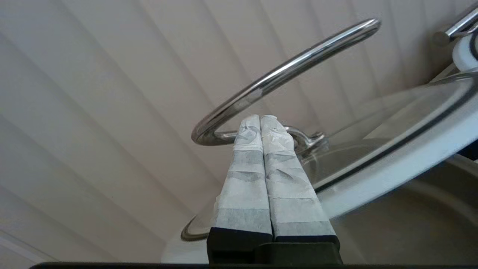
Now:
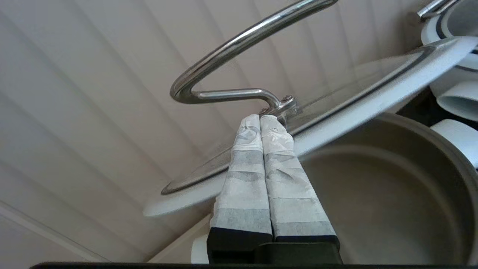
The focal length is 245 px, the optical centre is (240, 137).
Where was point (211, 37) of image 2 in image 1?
[234, 73]
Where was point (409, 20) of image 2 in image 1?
[436, 40]
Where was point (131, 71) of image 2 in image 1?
[156, 112]
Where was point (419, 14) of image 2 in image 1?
[448, 33]
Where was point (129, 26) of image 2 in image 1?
[154, 70]
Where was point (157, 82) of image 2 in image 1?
[181, 121]
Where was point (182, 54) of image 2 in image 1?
[205, 92]
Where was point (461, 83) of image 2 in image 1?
out of view
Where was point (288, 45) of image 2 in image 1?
[311, 74]
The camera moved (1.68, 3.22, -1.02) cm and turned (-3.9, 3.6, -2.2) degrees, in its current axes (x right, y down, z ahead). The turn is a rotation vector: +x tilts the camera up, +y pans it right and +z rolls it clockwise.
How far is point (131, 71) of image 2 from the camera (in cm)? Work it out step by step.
Same point in image 1: (156, 112)
Lens distortion: small
With the camera's turn undone = (156, 112) rotated by (3.9, -3.6, 2.2) degrees = (139, 91)
Parallax in y = 91 - 71 = 20 px
Pixels from centre = 91 - 137 = -46 px
Depth = (focal length * move down - pixels from centre * move ahead) / parallax = (245 * 3.22 - (-46) * (-1.02)) / 20 = (788.9 - 46.92) / 20 = 741.98 / 20 = 37.1 cm
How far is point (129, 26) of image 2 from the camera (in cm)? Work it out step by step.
Same point in image 1: (154, 70)
Lens distortion: small
With the camera's turn undone = (154, 70) rotated by (3.9, -3.6, 2.2) degrees = (137, 46)
Parallax in y = 46 - 26 = 20 px
Pixels from centre = 46 - 137 = -91 px
Depth = (focal length * move down - pixels from centre * move ahead) / parallax = (245 * 3.22 - (-91) * (-1.02)) / 20 = (788.9 - 92.82) / 20 = 696.08 / 20 = 34.8 cm
